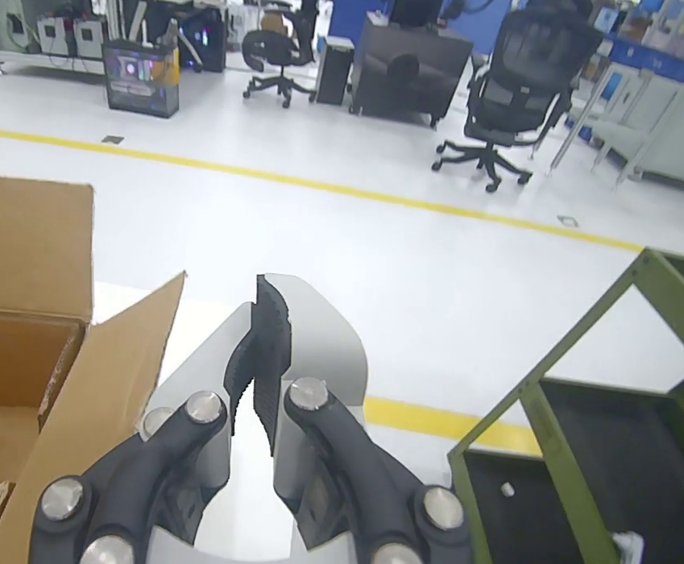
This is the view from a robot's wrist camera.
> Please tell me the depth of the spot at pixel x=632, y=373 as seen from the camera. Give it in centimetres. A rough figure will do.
The depth is 168 centimetres.
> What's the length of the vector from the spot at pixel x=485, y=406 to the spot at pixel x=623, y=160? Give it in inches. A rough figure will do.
Just about 130 inches.
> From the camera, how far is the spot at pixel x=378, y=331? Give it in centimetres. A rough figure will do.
153 centimetres or so.
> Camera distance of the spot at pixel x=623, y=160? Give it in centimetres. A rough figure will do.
It's about 365 centimetres away.
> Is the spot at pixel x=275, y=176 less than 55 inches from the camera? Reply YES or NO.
NO
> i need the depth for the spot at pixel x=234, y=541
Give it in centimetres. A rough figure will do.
36 centimetres or so.
